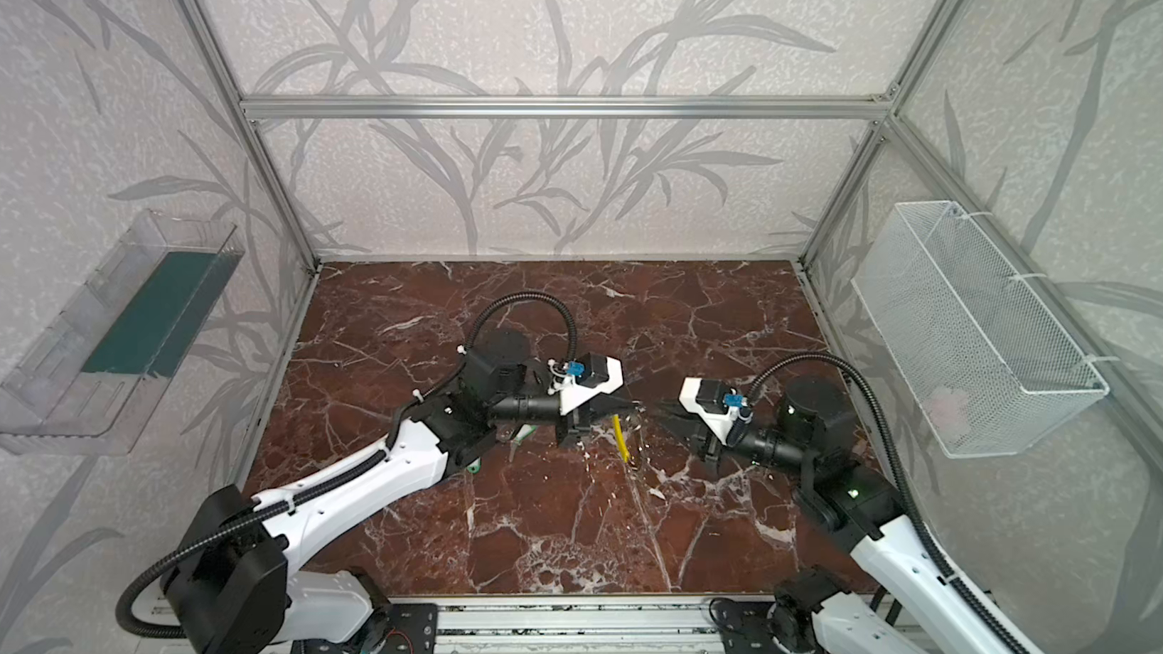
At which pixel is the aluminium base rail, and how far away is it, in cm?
(649, 633), 76.9 cm
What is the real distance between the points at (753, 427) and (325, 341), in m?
0.842
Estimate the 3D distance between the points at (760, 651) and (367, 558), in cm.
59.6
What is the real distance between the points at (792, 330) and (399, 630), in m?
0.918
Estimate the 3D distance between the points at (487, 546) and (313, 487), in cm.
45.0
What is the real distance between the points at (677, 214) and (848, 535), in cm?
79.9
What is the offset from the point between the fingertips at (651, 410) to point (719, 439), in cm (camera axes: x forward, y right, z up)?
-7.9, 6.3, -1.9
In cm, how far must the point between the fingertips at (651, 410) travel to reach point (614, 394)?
12.8
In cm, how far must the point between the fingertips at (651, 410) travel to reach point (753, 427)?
13.0
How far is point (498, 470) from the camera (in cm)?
91.3
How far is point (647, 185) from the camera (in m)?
1.139
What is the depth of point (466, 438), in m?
0.575
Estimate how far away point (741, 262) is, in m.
1.242
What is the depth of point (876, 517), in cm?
52.3
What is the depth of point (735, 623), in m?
0.758
